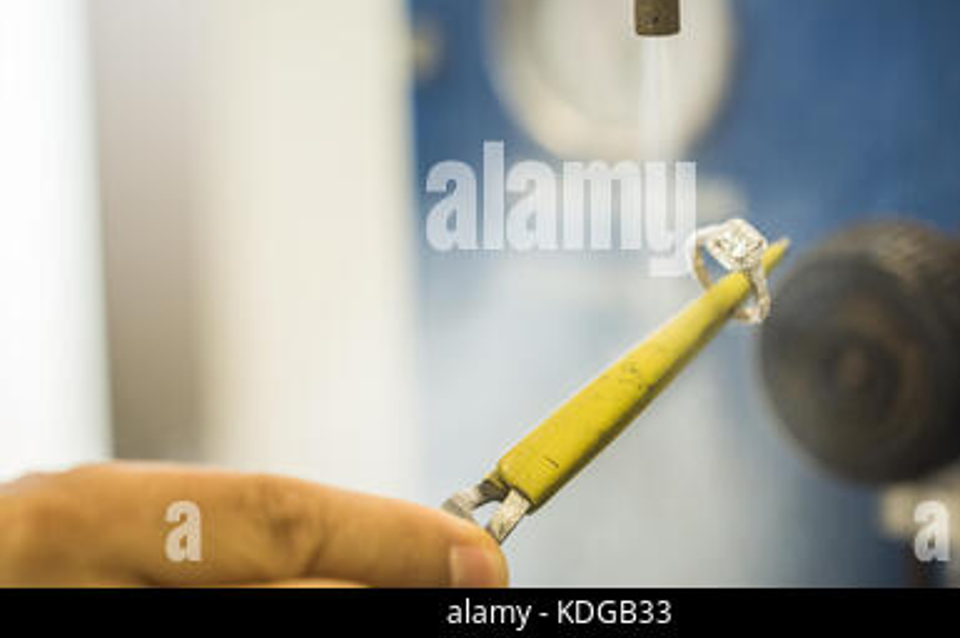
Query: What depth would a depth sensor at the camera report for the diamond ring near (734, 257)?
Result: 34.8 cm
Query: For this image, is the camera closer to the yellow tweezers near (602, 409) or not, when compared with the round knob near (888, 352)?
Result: Yes
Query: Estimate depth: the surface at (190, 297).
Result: 48.9 cm
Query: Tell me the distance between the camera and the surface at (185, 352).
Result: 50.6 cm
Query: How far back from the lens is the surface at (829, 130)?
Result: 46.2 cm
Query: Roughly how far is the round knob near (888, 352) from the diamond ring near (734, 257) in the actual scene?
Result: 6.6 cm
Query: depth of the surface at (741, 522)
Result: 44.7 cm
